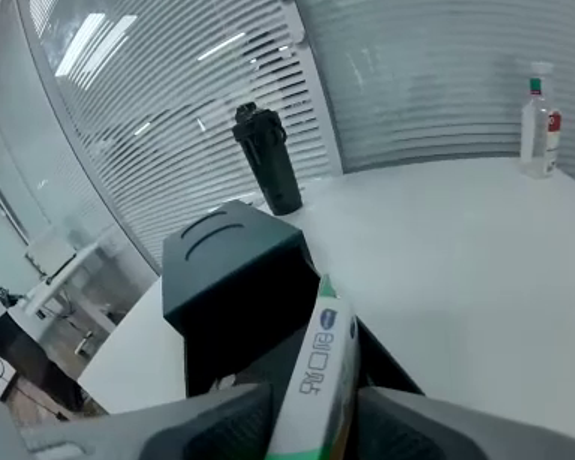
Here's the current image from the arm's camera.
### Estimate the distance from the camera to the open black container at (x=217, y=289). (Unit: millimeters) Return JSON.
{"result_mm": 192}

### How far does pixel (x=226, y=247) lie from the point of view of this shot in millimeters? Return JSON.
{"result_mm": 248}

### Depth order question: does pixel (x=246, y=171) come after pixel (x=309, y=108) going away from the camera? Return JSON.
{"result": true}

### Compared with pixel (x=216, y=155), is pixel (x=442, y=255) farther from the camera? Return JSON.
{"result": false}

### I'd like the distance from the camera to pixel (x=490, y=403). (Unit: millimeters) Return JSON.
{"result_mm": 84}

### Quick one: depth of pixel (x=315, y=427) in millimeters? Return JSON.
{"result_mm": 69}

